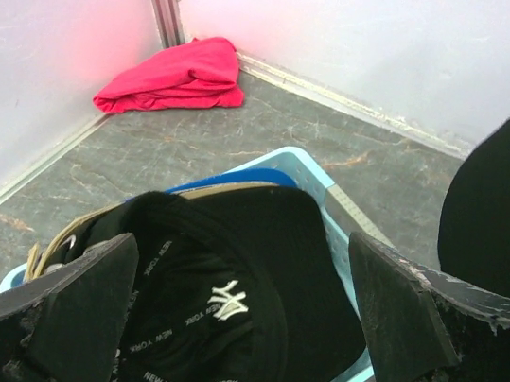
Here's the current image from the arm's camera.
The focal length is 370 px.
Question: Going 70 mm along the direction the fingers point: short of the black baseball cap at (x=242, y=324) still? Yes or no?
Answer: No.

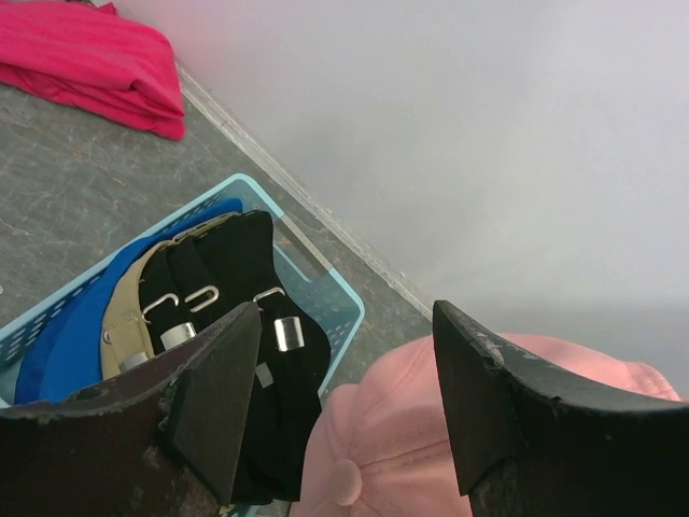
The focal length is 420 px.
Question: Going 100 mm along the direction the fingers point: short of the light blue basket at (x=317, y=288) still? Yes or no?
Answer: Yes.

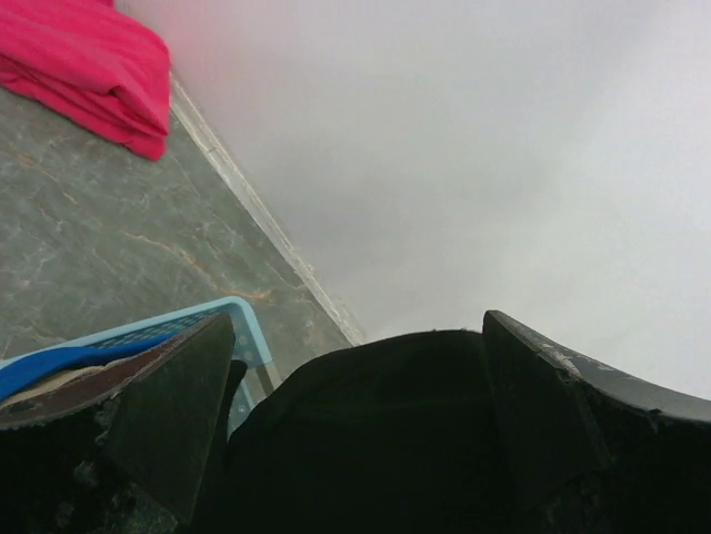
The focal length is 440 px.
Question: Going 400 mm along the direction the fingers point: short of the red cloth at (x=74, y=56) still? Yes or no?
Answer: No.

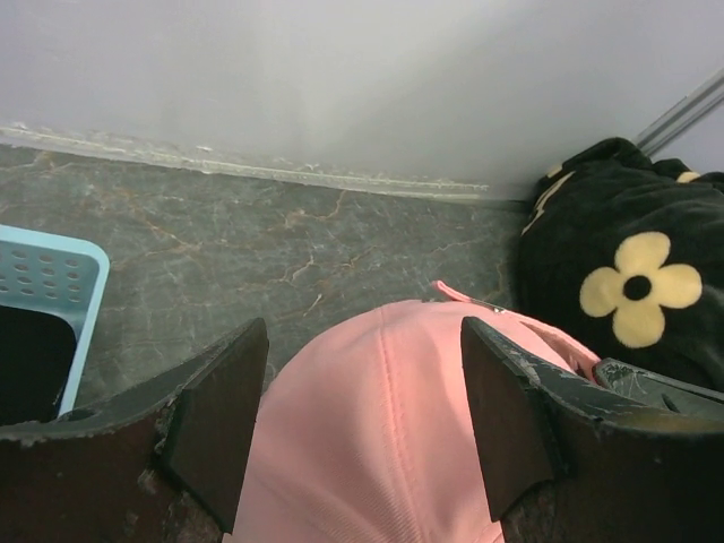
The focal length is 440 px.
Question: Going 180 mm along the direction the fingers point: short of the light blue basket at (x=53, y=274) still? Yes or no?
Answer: No.

